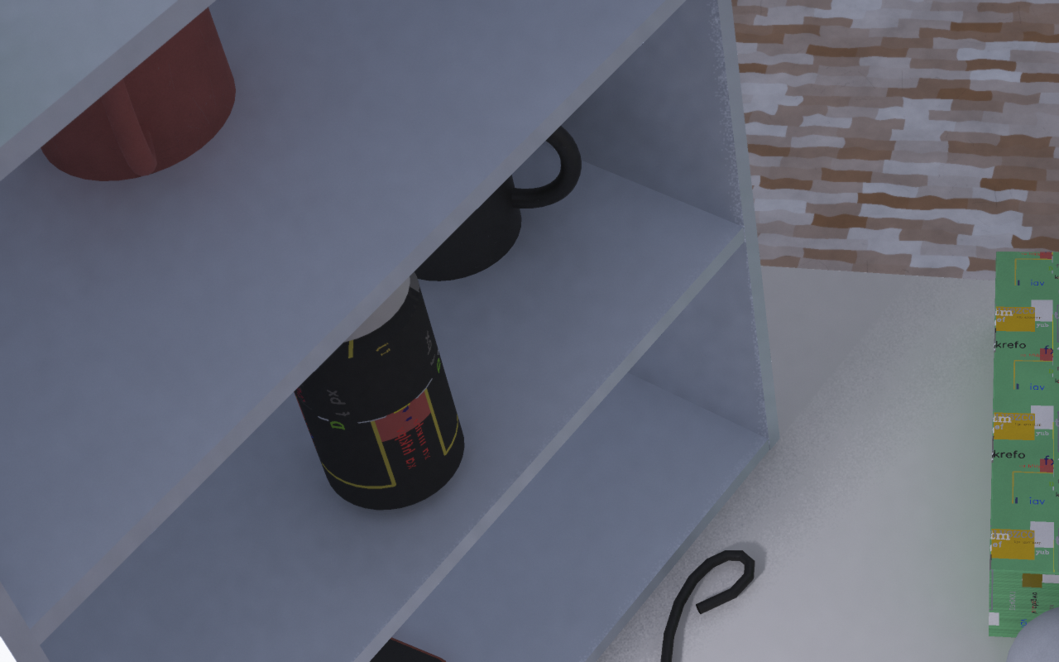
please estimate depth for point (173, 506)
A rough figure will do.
69 centimetres
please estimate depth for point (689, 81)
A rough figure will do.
91 centimetres
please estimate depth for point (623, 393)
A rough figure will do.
112 centimetres
